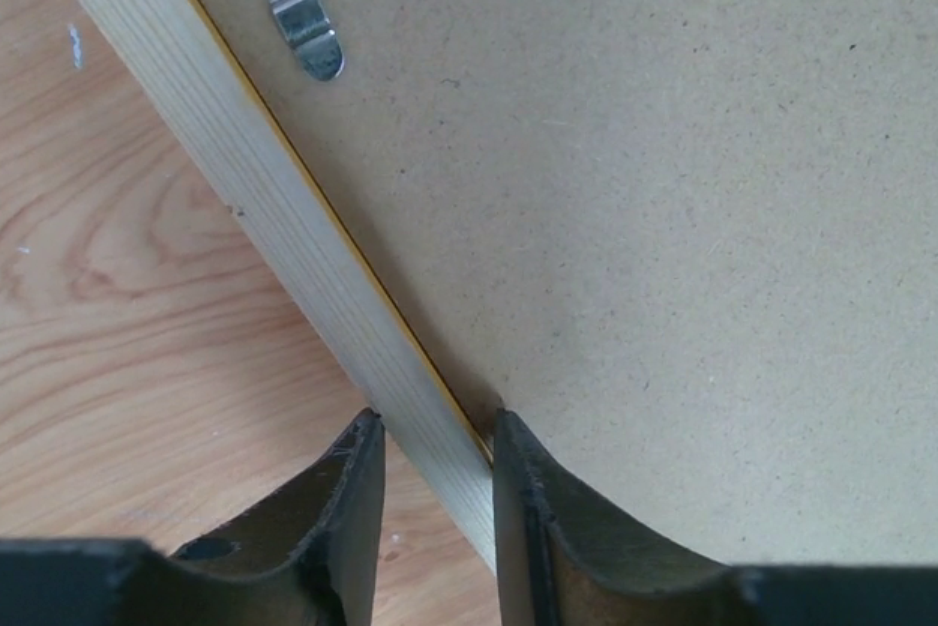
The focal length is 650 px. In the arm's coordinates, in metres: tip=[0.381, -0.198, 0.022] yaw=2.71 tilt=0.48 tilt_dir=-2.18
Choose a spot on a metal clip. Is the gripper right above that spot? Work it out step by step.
Metal clip: at (303, 20)
Spot straight below the gripper: (439, 423)
Error right in the picture ≈ -0.025 m
Error up in the picture ≈ 0.083 m
Picture right, in the arm's axes = (cos(yaw), sin(yaw)) = (cos(2.71), sin(2.71)) = (-0.908, 0.418)
Picture up, in the arm's axes = (-sin(yaw), cos(yaw)) = (-0.418, -0.908)
Move = error right × picture right + error up × picture up = -0.025 × (-0.908, 0.418) + 0.083 × (-0.418, -0.908) = (-0.012, -0.086) m
Goal = tip + move = (0.381, -0.198) + (-0.012, -0.086) = (0.369, -0.284) m
Distance to move = √((-0.012)² + (-0.086)²) = 0.087 m
Lined up (within 0.02 m)? 0.087 ≥ 0.02, so no
